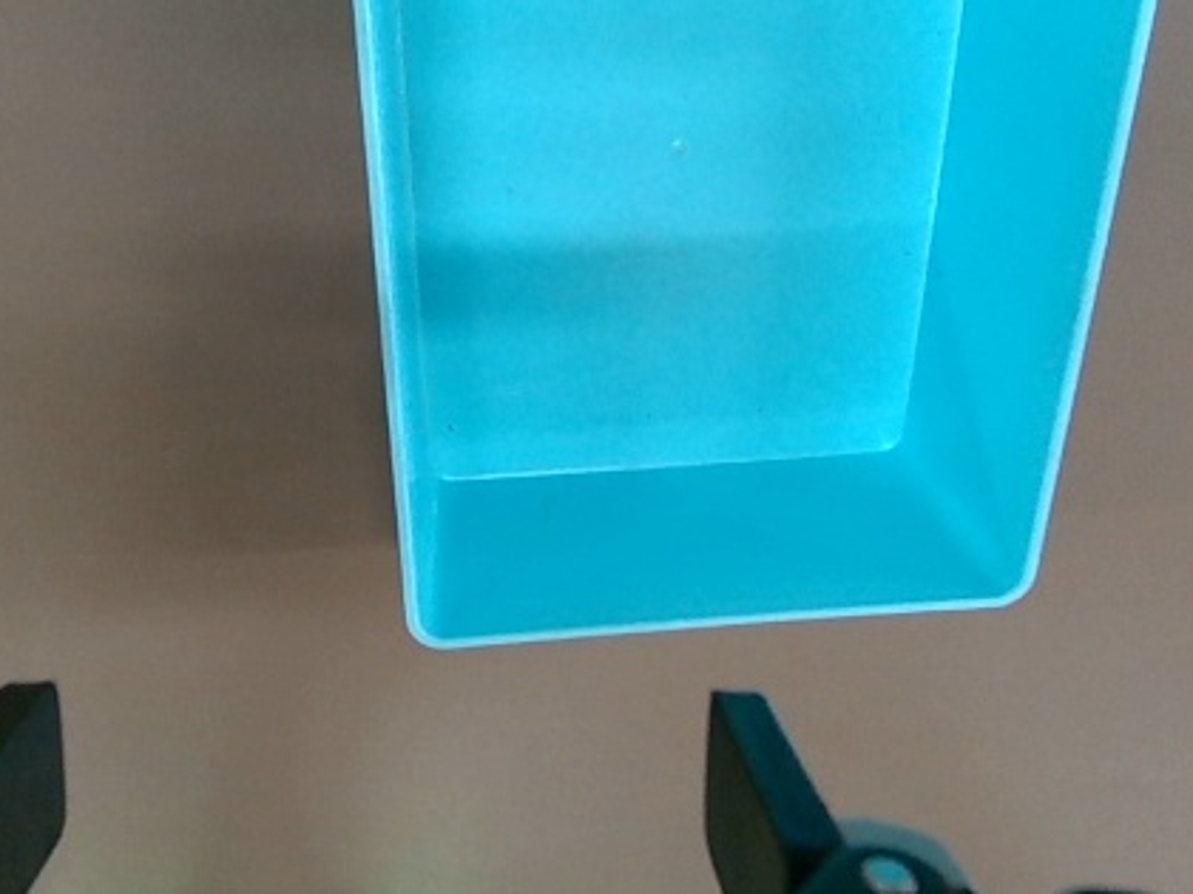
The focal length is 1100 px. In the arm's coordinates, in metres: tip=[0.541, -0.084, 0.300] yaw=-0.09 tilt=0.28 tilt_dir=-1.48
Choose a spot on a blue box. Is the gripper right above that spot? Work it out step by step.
Blue box: pixel (1043, 149)
Going straight down, the gripper lands at: (393, 267)
Gap right in the picture ≈ 0.229 m
Gap up in the picture ≈ 0.026 m
Picture right, in the arm's axes = (cos(yaw), sin(yaw)) = (cos(-0.09), sin(-0.09)) = (0.996, -0.090)
Picture up, in the arm's axes = (-sin(yaw), cos(yaw)) = (0.090, 0.996)
Move = gap right · picture right + gap up · picture up = 0.229 · (0.996, -0.090) + 0.026 · (0.090, 0.996) = (0.230, 0.005) m
Goal = tip + move = (0.541, -0.084) + (0.230, 0.005) = (0.771, -0.079) m
Distance to move = √(0.230² + 0.005²) = 0.230 m
Lined up (within 0.02 m)? 0.230 ≥ 0.02, so no
